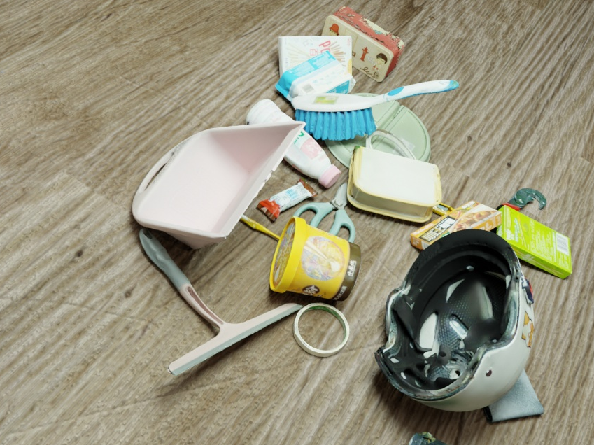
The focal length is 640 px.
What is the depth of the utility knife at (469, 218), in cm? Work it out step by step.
Edge pixels: (437, 220), (500, 217)
True size across the line of sight ≈ 11.7 cm
Size in pixels = √((500 - 437)² + (220 - 217)²) = 63 px
Distance = focal length × true size / size in pixels = 640 × 11.7 / 63 = 118.9 cm
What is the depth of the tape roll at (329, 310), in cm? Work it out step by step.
Edge pixels: (293, 330), (350, 330)
True size across the line of sight ≈ 8.7 cm
Size in pixels = 350 - 293 = 57 px
Distance = focal length × true size / size in pixels = 640 × 8.7 / 57 = 97.7 cm
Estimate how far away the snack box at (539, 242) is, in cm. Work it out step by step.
Edge pixels: (497, 227), (571, 266)
True size across the line of sight ≈ 15.5 cm
Size in pixels = √((571 - 497)² + (266 - 227)²) = 84 px
Distance = focal length × true size / size in pixels = 640 × 15.5 / 84 = 118.1 cm
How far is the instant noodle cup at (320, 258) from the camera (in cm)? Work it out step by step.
Edge pixels: (274, 251), (358, 274)
True size across the line of sight ≈ 13.4 cm
Size in pixels = √((358 - 274)² + (274 - 251)²) = 87 px
Distance = focal length × true size / size in pixels = 640 × 13.4 / 87 = 98.6 cm
